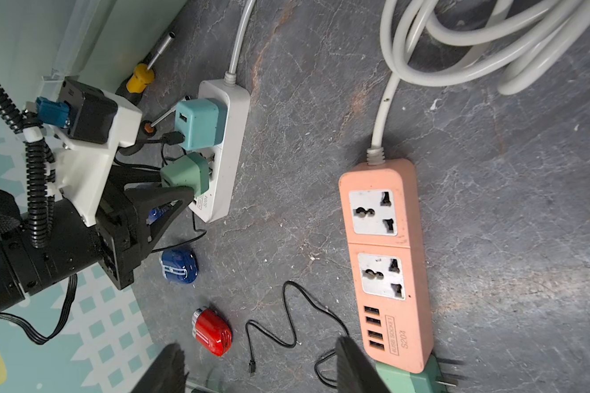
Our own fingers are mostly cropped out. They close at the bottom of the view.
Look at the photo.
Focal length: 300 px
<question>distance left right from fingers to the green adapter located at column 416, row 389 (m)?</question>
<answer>Just about 0.134 m to the right.</answer>
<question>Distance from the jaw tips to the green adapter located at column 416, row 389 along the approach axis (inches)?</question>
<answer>3.8 in.</answer>
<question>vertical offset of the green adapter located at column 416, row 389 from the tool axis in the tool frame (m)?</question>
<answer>The gripper should go 0.160 m down.</answer>
